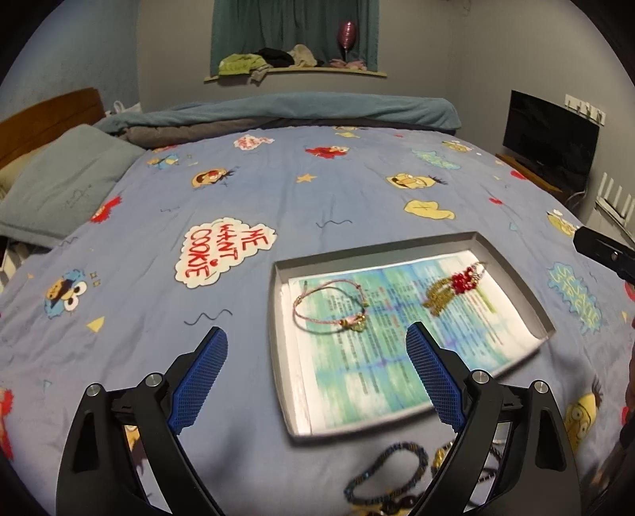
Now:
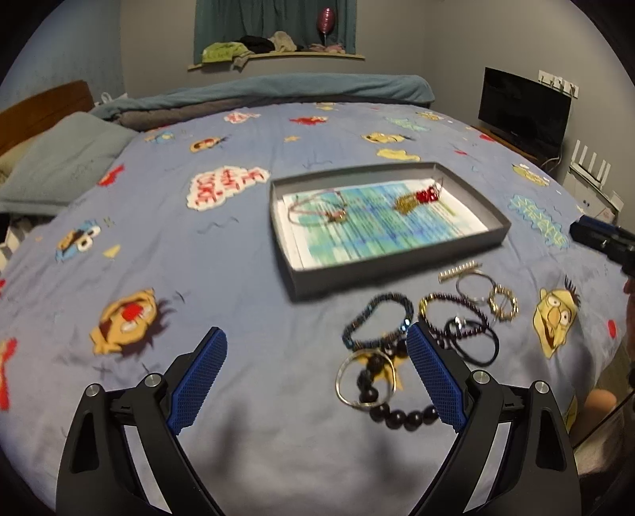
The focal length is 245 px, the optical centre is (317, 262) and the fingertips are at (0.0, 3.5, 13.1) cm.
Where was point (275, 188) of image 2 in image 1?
[279, 272]
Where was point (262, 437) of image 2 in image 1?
out of view
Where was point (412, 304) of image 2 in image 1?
[428, 456]
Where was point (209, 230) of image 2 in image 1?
[197, 322]
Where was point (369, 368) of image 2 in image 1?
out of view
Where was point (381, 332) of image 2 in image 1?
[386, 488]
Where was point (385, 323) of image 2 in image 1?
[394, 476]
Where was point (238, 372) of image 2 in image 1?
out of view
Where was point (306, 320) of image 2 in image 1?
[306, 473]
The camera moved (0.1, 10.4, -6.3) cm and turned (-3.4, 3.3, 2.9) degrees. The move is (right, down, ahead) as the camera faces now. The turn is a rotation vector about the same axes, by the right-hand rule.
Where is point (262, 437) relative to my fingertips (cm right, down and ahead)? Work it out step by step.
Match in image 1: out of view, so can't triangulate
Estimated depth ≈ 13.8 cm
Right of the camera ≈ -3.9 cm
Down from the camera ≈ 12.4 cm
Offset = (right, down, depth) - fingertips = (-3.9, 12.4, 13.8) - (0.0, 3.5, 13.1) = (-3.9, 8.9, 0.7) cm
Between the fingers? no
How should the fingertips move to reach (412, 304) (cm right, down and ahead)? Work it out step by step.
Match in image 1: (428, 456)
Lens distortion: too large to triangulate
Estimated depth ≈ 21.2 cm
Right of the camera ≈ 8.8 cm
Down from the camera ≈ 3.9 cm
Offset = (right, down, depth) - fingertips = (8.8, 3.9, 21.2) - (0.0, 3.5, 13.1) = (8.8, 0.4, 8.1) cm
Between the fingers? no
